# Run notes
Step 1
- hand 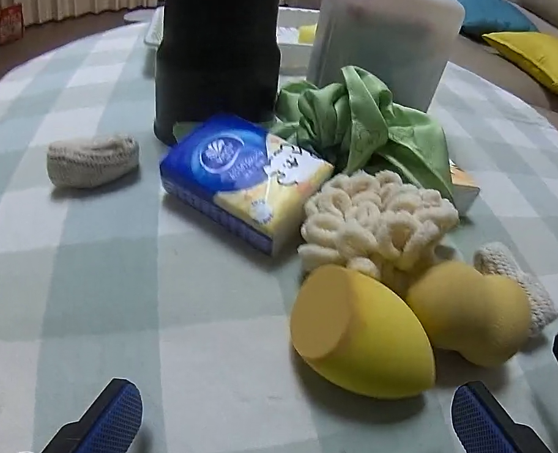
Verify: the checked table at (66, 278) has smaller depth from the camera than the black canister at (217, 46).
yes
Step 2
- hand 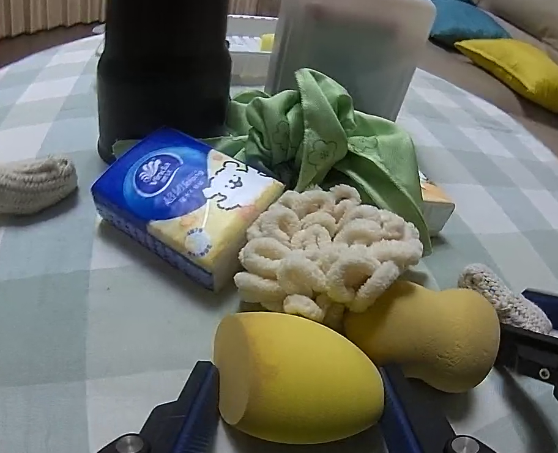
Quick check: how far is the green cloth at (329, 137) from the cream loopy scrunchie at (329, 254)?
~5.6 cm
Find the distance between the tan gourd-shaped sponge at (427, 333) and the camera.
10.7 cm or so.
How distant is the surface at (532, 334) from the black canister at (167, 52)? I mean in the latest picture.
Approximately 20.6 cm.
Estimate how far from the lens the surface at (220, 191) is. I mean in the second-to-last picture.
Around 16.9 cm.
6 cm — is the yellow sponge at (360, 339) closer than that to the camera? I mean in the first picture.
no
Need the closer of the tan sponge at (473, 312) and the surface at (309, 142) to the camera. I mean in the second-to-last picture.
the tan sponge at (473, 312)
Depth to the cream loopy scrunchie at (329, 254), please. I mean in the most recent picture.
It's about 11.9 cm away.
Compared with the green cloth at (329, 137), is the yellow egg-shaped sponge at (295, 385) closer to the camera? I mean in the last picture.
yes
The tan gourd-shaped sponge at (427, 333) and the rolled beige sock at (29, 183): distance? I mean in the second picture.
Roughly 18.5 cm.
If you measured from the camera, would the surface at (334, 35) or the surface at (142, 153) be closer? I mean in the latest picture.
I'd say the surface at (142, 153).
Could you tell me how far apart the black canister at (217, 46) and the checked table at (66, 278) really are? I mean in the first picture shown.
I get 14.4 cm.
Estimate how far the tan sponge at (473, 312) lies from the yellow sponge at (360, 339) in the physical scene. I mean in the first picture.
~4.9 cm
